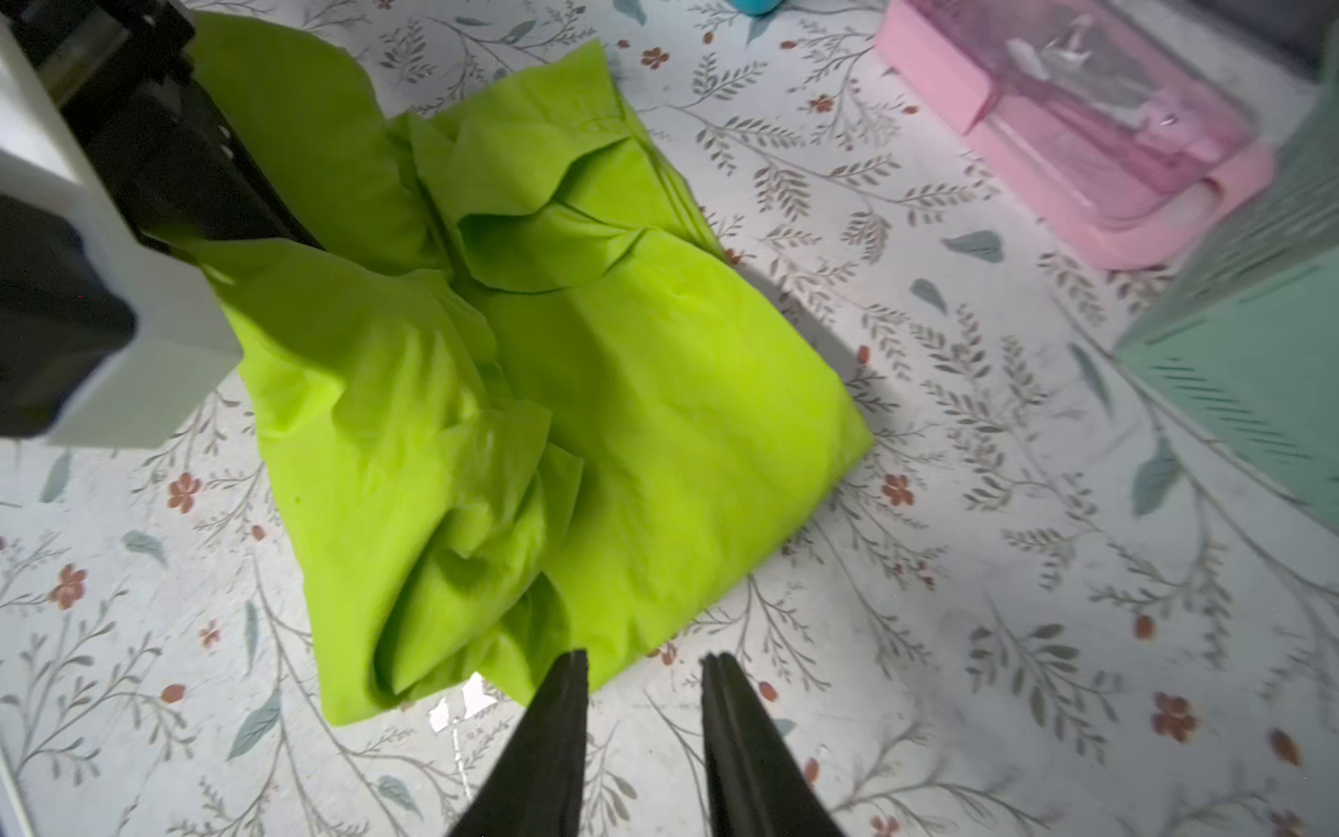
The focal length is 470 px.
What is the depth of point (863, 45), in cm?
30.1
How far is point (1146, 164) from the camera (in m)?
0.252
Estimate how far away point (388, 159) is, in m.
0.225
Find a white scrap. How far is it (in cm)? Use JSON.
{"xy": [472, 699], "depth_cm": 21.1}
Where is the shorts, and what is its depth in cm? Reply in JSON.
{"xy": [615, 399], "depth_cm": 23.2}
